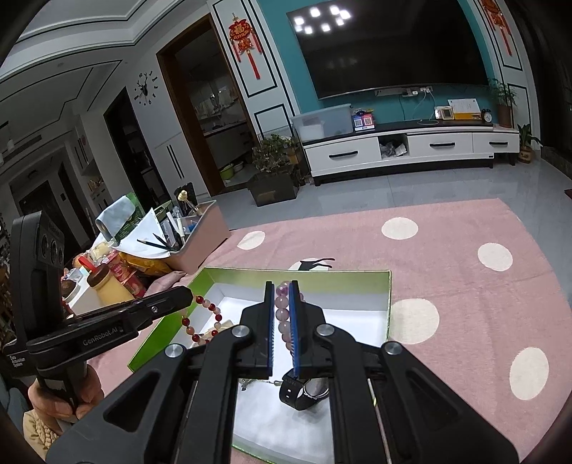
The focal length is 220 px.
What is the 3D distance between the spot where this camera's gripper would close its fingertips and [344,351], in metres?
0.065

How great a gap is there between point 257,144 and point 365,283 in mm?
2131

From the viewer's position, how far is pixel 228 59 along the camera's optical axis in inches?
63.98

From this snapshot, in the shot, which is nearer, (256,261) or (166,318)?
(166,318)

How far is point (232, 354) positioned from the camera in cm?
6.6

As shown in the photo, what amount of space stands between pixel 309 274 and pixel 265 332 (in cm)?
18.1

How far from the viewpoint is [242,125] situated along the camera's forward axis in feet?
11.802

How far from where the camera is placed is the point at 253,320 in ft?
0.289

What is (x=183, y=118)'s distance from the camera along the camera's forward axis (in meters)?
2.209

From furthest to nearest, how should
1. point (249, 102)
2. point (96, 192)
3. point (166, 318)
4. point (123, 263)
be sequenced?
1. point (96, 192)
2. point (249, 102)
3. point (123, 263)
4. point (166, 318)

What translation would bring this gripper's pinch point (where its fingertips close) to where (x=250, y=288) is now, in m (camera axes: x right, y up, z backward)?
(-0.050, -0.048, -0.189)

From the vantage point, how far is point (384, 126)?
1531 mm

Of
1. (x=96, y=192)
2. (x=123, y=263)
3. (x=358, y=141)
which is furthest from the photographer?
(x=96, y=192)

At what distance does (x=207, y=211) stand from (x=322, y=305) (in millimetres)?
358

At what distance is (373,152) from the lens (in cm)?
152.8

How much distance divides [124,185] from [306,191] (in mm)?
3185

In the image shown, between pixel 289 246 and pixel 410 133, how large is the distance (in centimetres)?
150.9

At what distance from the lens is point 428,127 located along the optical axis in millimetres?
1251

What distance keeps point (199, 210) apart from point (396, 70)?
1845 mm

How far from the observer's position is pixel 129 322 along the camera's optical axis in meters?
0.104

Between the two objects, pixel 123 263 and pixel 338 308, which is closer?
pixel 338 308

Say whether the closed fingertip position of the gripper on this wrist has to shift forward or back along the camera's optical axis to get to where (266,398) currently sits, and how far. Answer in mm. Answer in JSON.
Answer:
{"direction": "forward", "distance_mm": 66}

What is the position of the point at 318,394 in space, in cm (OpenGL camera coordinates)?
(3.6, -16.7, -17.8)

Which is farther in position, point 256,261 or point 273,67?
point 273,67

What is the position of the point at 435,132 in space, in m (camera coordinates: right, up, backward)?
(1.158, 0.753, -1.245)

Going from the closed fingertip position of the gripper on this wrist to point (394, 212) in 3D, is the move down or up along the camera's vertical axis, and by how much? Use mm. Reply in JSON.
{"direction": "up", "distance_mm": 77}

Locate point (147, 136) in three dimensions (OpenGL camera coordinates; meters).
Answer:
(-1.892, 1.335, -2.447)
